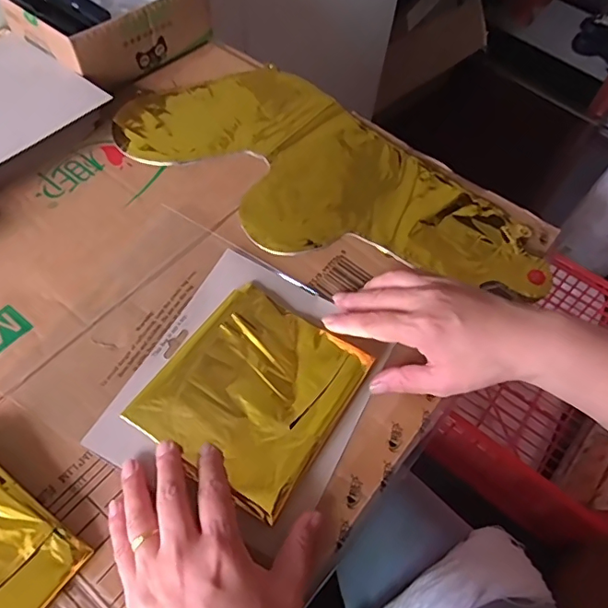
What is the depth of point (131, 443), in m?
0.384
